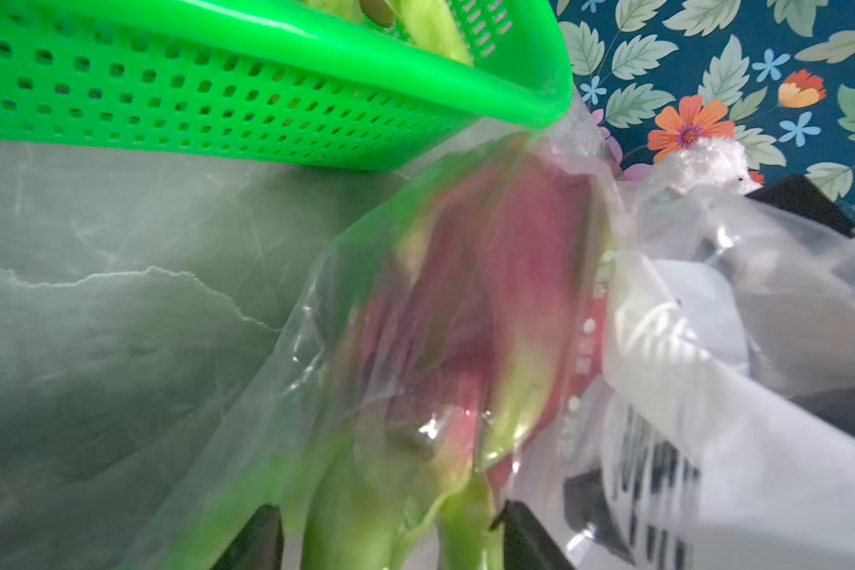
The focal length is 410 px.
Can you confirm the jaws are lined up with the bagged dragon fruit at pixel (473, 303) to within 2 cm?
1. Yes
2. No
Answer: 2. No
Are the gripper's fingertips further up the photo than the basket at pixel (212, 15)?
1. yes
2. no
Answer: 2. no
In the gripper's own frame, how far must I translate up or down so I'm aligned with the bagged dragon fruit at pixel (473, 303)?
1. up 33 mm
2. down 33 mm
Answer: 1. up 33 mm
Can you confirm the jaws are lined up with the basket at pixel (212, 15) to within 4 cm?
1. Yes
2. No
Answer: 2. No
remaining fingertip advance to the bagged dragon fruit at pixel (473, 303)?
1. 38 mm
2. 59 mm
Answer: 1. 38 mm
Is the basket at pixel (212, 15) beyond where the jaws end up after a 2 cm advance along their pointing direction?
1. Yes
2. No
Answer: 1. Yes
